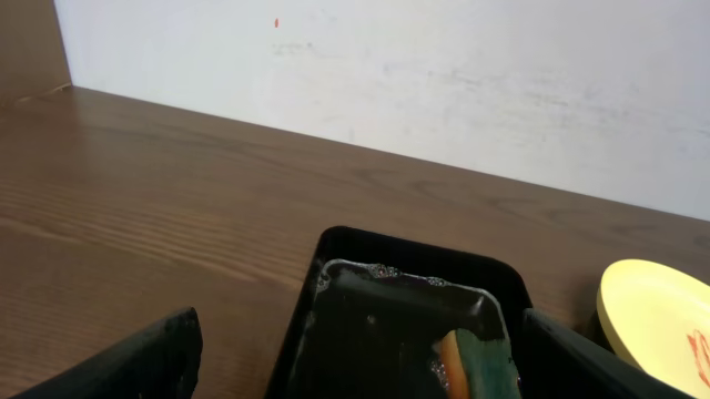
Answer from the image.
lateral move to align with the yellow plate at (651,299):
right 30 centimetres
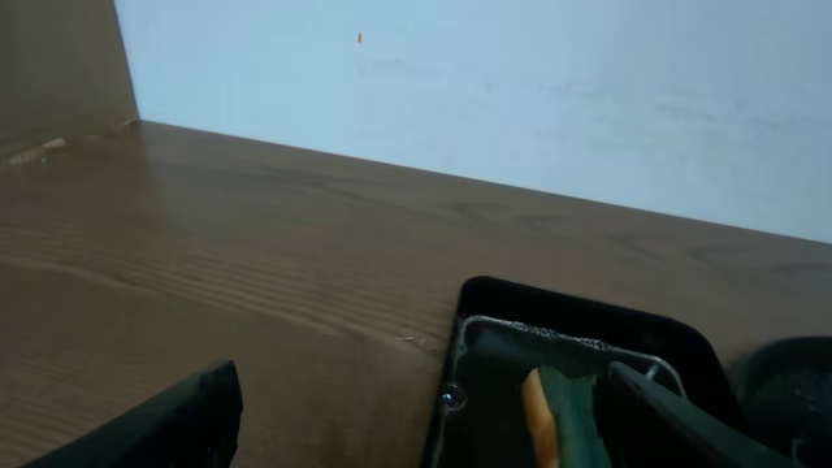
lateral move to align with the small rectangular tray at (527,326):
right 9 centimetres
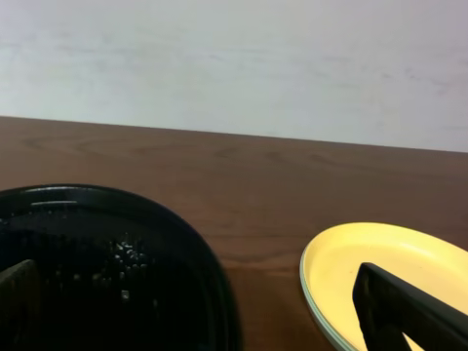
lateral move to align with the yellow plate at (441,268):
right 25 centimetres
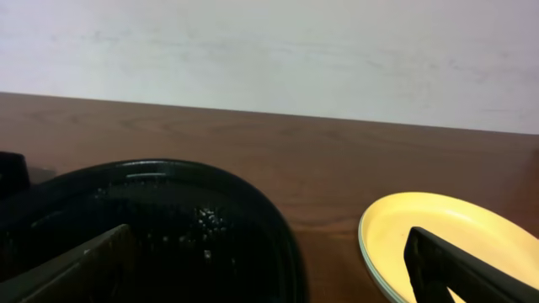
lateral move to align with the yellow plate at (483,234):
right 25 centimetres
